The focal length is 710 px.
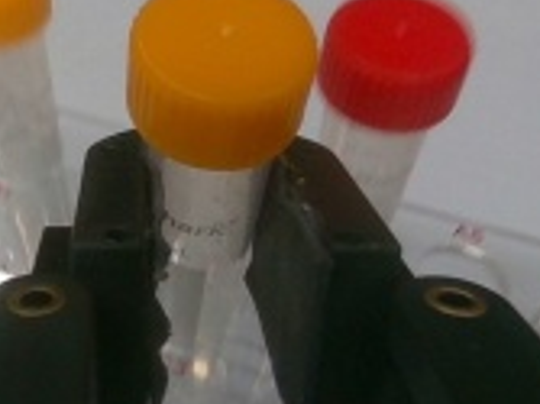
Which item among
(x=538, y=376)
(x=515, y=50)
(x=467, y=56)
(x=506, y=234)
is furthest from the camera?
(x=515, y=50)

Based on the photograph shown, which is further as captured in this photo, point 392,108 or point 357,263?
point 392,108

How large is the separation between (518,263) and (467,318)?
0.177 meters

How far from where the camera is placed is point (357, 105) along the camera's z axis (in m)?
0.104

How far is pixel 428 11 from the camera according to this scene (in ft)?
0.349

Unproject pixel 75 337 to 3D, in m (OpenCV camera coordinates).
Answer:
(-0.018, 0.012, 0.063)

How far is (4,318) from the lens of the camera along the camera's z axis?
6.5cm

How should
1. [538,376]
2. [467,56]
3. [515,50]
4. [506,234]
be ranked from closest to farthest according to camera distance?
[538,376] → [467,56] → [506,234] → [515,50]

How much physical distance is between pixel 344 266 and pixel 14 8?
7.4 centimetres

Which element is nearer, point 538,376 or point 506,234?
point 538,376

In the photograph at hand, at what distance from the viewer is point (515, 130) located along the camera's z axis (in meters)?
0.273

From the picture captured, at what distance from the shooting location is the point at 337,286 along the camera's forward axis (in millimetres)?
77

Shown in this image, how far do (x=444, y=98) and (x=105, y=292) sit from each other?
0.186 feet

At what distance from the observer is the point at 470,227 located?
0.803 feet

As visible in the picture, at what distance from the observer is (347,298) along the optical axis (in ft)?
0.254

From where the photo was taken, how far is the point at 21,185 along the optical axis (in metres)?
0.150

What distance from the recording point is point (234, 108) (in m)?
0.066

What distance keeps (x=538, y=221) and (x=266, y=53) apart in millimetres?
202

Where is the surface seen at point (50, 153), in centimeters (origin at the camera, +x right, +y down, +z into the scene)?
(-4.8, -1.0, 14.8)

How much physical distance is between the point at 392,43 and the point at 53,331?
64 mm

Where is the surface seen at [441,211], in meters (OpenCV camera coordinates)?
(0.055, 0.003, 0.247)

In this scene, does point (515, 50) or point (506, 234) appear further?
point (515, 50)

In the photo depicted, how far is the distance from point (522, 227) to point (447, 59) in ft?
0.519
